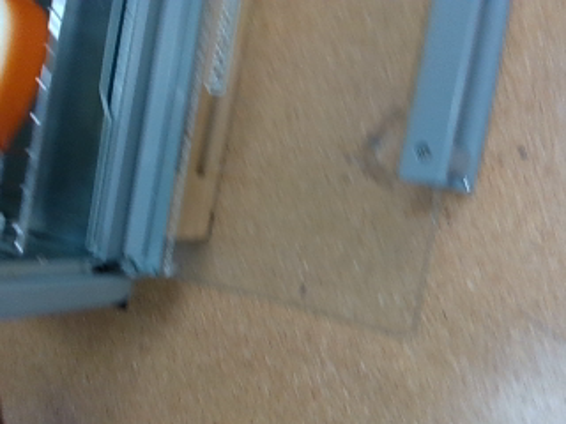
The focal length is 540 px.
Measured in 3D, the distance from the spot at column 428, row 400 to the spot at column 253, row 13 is 270 mm.
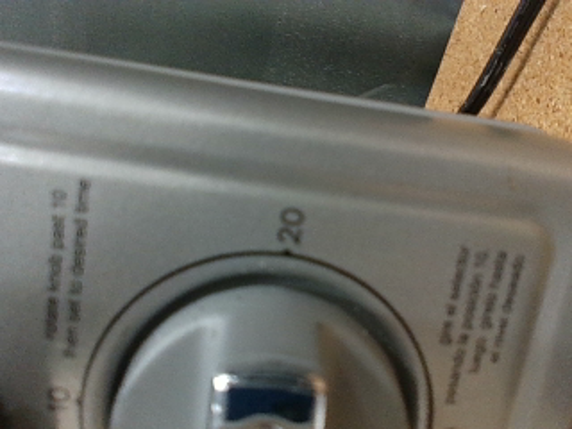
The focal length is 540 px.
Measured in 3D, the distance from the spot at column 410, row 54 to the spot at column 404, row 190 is 275 mm.
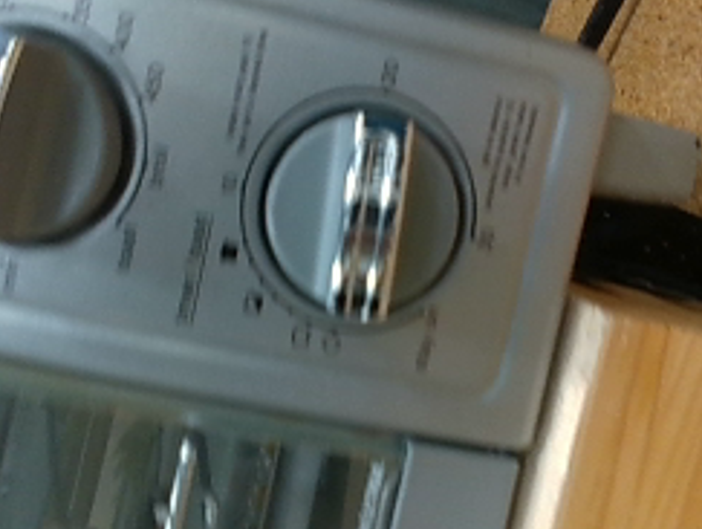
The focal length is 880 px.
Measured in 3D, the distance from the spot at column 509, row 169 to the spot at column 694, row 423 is 61 mm.
